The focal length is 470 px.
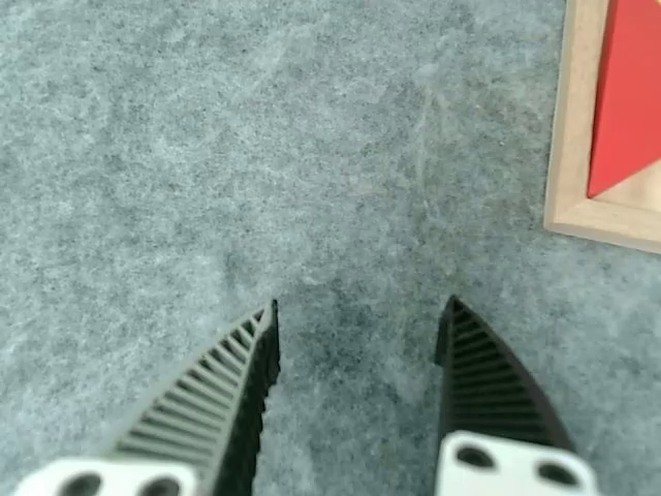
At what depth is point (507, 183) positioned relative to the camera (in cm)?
13.4

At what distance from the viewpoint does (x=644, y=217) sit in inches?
4.91

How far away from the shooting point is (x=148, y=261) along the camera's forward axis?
13.0 cm

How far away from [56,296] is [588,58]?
0.163 m

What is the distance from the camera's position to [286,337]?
0.411ft

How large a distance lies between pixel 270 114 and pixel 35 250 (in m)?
0.076

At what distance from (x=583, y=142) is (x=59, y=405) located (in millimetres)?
156

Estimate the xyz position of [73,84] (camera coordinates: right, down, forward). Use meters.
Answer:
(-0.074, -0.048, 0.141)

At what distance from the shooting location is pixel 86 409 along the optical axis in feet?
0.398

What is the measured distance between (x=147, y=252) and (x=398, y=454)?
85 millimetres

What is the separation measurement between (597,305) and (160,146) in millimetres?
129

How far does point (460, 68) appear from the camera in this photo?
142mm

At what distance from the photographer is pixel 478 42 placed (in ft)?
0.471

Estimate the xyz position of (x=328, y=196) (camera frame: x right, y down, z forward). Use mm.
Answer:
(2, -13, 134)

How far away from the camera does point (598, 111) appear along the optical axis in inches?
5.07

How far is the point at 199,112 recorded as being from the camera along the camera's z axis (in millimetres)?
140

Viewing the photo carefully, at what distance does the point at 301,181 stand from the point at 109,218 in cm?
5.5

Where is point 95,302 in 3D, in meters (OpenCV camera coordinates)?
(-0.061, 0.016, 0.127)
